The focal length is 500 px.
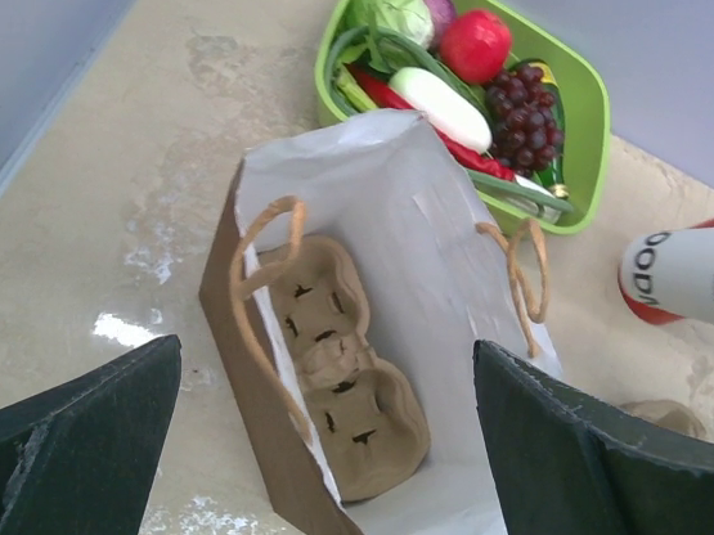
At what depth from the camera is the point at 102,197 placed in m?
0.467

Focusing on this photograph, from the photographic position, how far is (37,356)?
410 millimetres

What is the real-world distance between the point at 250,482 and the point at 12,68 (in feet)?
1.385

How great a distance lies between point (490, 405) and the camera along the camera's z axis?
0.130 metres

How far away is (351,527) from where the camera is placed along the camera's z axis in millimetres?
205

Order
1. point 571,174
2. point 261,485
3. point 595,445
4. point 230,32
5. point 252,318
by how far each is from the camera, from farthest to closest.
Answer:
point 571,174 > point 230,32 > point 261,485 > point 252,318 > point 595,445

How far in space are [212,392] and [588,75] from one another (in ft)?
1.952

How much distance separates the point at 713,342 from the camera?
0.684m

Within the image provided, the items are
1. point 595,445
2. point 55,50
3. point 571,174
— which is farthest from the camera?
point 571,174

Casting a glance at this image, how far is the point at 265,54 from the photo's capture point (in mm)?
580

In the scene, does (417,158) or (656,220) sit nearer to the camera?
(417,158)

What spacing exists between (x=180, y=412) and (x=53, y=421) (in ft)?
1.241

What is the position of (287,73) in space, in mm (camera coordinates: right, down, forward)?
(-81, -225, 581)

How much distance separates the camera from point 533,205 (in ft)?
1.771

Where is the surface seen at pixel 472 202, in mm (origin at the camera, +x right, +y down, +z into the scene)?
(65, -36, 280)

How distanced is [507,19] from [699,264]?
41.4 centimetres

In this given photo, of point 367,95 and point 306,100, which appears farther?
point 306,100

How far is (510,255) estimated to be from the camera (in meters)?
0.243

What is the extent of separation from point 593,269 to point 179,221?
509 mm

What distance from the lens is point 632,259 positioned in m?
0.419

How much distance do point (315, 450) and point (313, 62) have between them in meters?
0.504

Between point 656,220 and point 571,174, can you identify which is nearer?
point 571,174

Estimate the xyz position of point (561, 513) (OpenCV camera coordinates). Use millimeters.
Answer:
(36, 44, 88)
